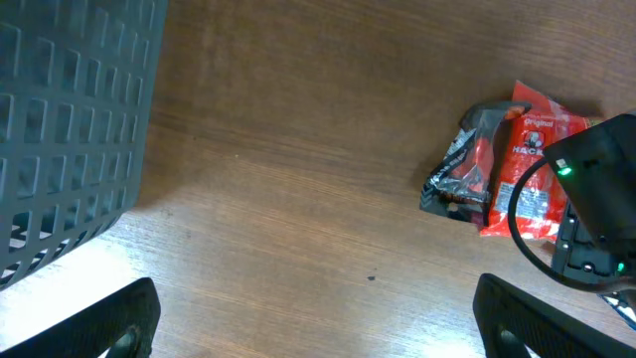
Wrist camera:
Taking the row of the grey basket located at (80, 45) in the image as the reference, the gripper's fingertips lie below it.
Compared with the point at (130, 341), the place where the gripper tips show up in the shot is higher.
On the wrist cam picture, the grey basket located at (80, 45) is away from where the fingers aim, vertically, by 0.058m up.
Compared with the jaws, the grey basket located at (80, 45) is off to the left.
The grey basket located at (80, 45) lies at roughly 0.224m from the camera.
